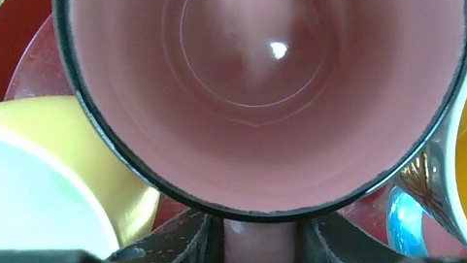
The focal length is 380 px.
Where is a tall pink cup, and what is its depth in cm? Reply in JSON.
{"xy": [264, 47], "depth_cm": 13.2}
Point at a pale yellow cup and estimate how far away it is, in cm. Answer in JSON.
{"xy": [44, 183], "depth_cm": 18.0}
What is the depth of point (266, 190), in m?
0.092
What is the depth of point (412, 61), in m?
0.096
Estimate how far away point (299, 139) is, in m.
0.112
